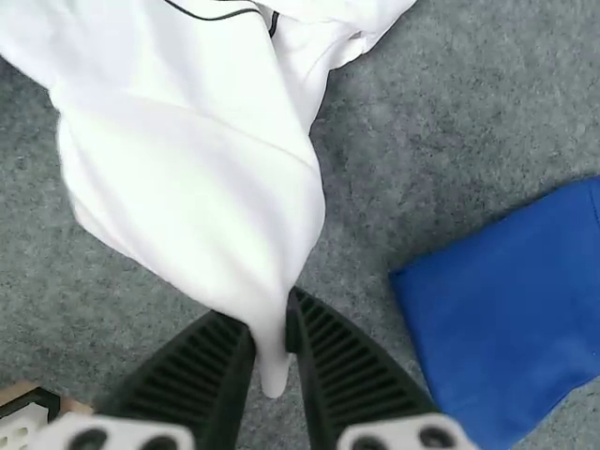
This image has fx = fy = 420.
Compare the point at (89, 296) with the point at (397, 232): which one is closer to the camera? point at (89, 296)
Along the viewing direction, how far away is the point at (535, 367) in m? Just the number. 0.286
Which of these is closer to the viewer: the point at (396, 238) or the point at (47, 289)? point at (47, 289)
How far off is the point at (97, 267) from whoever took this picture in m? Just the number. 0.232
Tell me the distance from the camera to the point at (332, 228). (in m) Just the number. 0.261
I'm wondering how far the point at (396, 238) is from the point at (332, 228). (in m) Just the number. 0.044
need distance the point at (397, 232) to the point at (47, 289)
(in m) Just the number. 0.204
